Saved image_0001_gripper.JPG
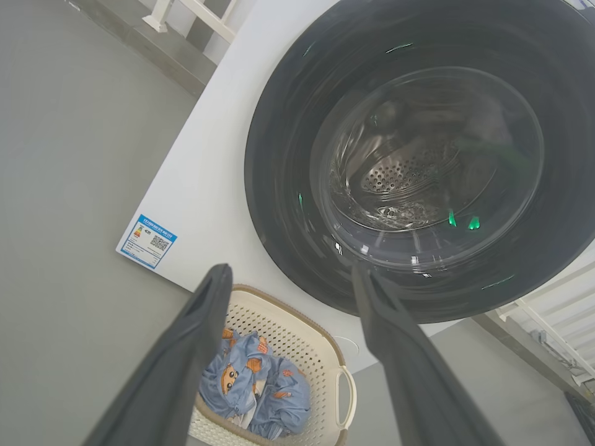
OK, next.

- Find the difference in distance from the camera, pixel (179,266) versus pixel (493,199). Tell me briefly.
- 10.1 cm farther.
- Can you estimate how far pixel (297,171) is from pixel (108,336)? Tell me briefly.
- It comes to 37.4 cm.
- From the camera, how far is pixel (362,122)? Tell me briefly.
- That's 39.3 cm.
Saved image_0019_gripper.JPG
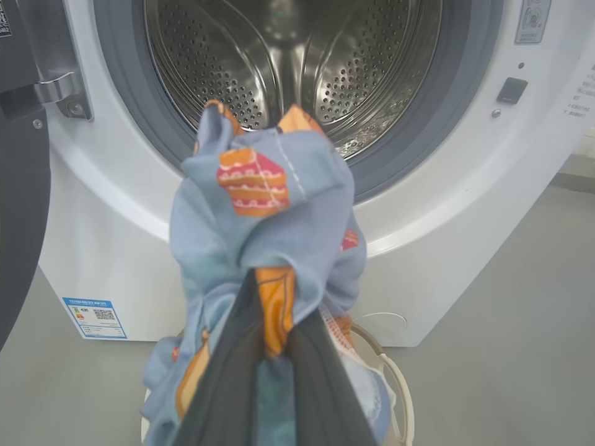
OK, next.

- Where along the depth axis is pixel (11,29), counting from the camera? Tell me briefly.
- It's about 18.1 cm away.
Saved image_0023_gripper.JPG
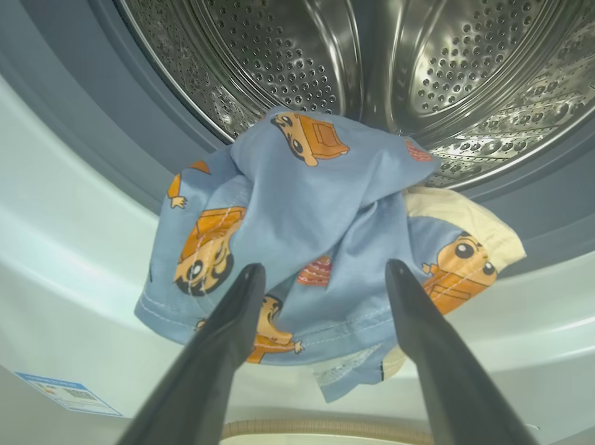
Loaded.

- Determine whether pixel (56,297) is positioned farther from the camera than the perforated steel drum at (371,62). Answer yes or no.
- No.
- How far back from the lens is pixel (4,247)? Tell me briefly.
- Its depth is about 16.9 cm.
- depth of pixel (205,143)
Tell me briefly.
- Approximately 18.9 cm.
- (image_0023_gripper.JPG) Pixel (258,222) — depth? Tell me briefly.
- 13.2 cm from the camera.
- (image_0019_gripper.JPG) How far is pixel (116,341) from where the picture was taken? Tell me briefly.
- Looks like 48.7 cm.
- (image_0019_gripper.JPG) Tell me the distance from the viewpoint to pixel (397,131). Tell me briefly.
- I'd say 33.1 cm.
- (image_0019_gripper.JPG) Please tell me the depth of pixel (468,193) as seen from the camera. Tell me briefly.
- Approximately 35.1 cm.
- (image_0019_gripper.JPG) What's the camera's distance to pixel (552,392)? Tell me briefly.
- It's about 55.2 cm away.
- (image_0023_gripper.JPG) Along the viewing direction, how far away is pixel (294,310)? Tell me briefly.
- Roughly 14.9 cm from the viewpoint.
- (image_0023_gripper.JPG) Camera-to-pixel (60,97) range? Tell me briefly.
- Approximately 12.0 cm.
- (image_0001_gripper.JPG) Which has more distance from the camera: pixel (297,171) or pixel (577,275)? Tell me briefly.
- That would be pixel (577,275).
